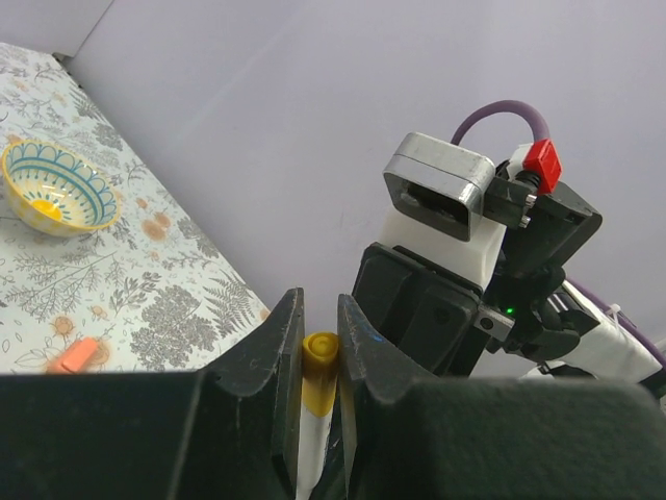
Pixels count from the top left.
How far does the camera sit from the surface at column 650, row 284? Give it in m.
That's 0.64 m.
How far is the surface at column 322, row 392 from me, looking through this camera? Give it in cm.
About 13 cm.
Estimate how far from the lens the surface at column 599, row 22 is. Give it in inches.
Roughly 22 in from the viewpoint.
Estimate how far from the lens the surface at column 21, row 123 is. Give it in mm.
I'd estimate 523 mm.
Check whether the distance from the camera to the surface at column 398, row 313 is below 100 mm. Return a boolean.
false
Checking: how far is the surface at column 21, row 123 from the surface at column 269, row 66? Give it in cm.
The distance is about 37 cm.
